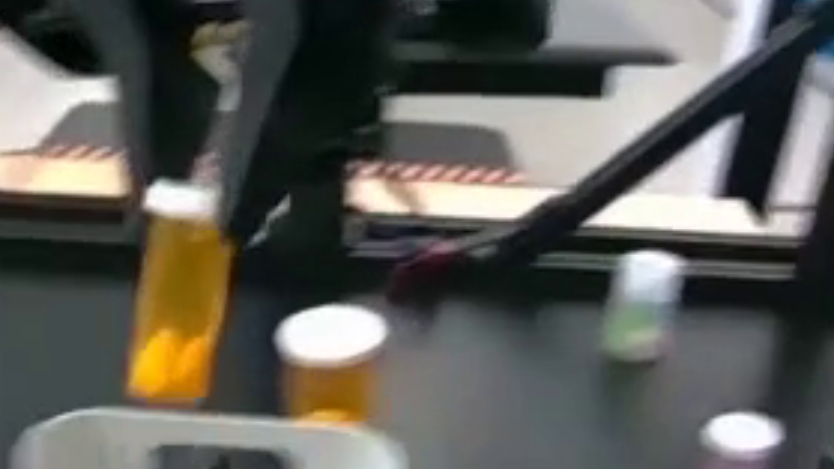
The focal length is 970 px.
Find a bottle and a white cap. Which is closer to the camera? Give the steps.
Bottle: at (189, 252), depth ≈ 27.2 cm
White cap: at (330, 339), depth ≈ 46.3 cm
Depths: 27.2 < 46.3
Answer: bottle
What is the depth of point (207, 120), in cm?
31.4
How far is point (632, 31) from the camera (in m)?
1.066
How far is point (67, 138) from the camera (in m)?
2.841
